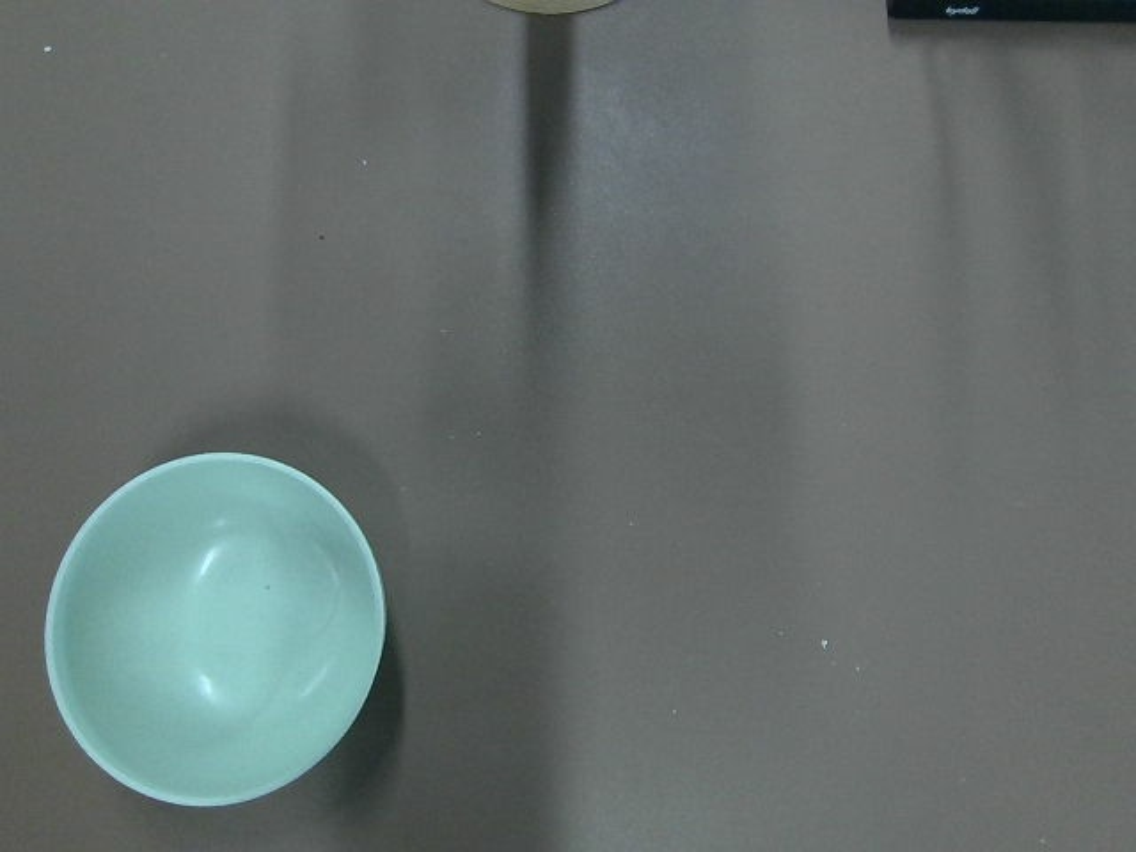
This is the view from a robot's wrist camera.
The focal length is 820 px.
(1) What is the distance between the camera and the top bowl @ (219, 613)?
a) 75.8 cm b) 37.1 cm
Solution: b) 37.1 cm
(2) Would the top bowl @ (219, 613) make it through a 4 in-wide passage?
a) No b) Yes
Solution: a) No
